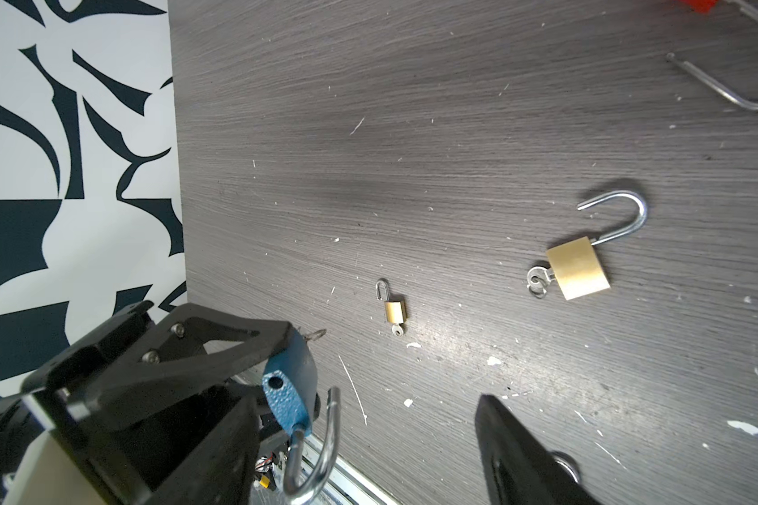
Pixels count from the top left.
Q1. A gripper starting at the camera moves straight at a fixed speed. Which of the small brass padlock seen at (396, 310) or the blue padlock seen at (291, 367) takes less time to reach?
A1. the blue padlock

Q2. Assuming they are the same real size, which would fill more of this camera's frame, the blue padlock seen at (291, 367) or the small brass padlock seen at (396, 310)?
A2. the blue padlock

